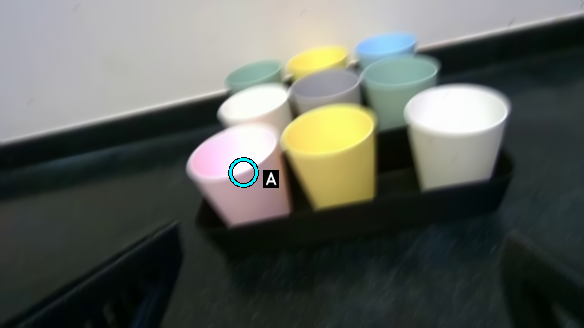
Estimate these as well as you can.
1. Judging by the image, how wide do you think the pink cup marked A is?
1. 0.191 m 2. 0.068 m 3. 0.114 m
2
